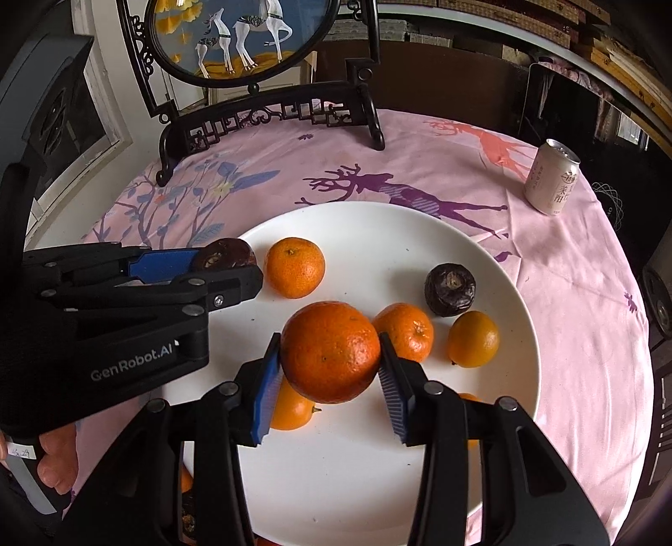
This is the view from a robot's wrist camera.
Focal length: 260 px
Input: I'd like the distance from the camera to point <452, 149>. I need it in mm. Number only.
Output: 340
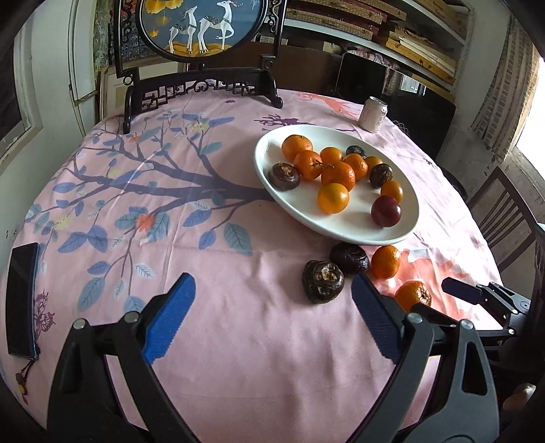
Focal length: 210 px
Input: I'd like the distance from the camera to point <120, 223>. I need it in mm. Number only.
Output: 204
